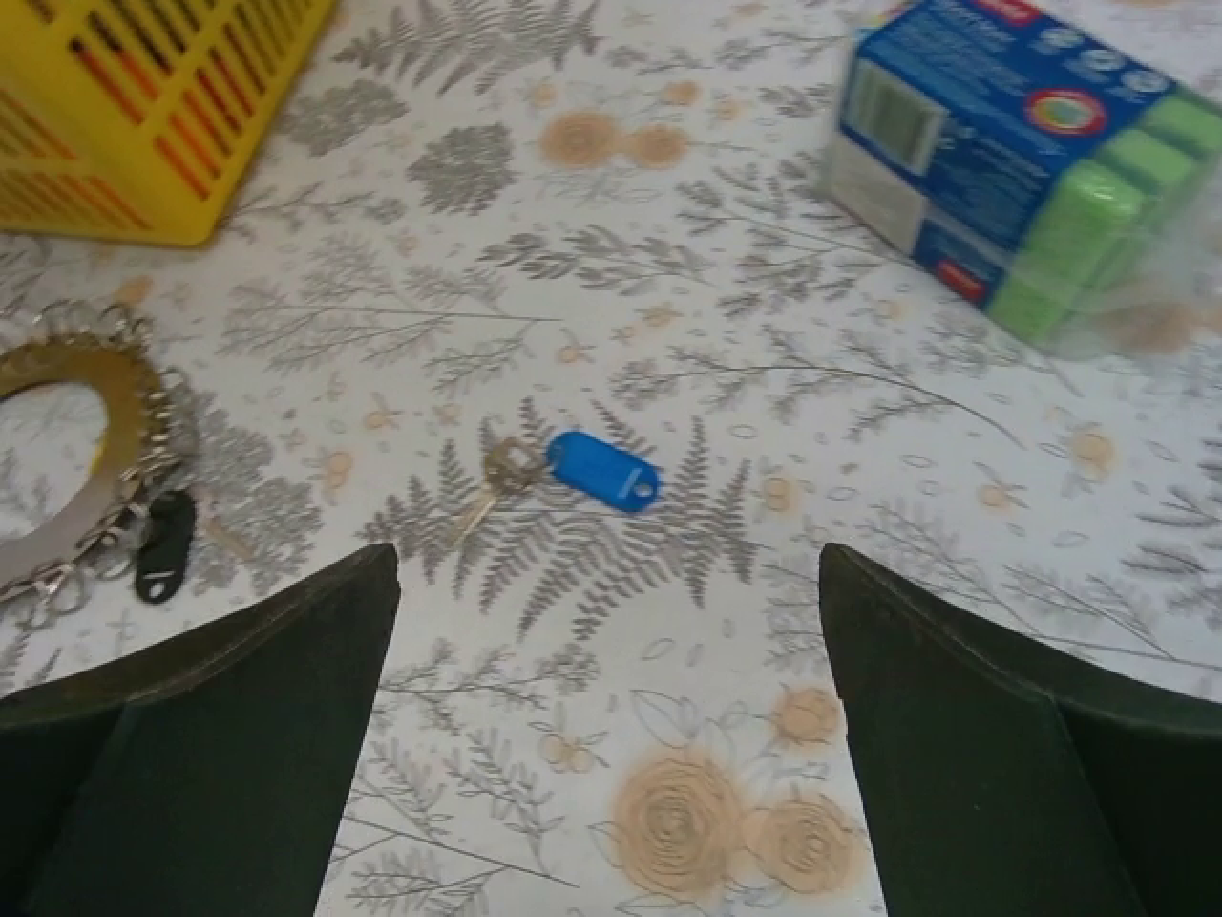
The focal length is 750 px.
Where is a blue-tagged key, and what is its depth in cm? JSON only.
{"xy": [602, 470], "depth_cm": 29.5}
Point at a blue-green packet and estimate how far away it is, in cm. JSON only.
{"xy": [1014, 163], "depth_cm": 24.9}
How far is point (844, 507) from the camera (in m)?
0.281
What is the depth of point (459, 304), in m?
0.345
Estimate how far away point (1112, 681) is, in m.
0.083
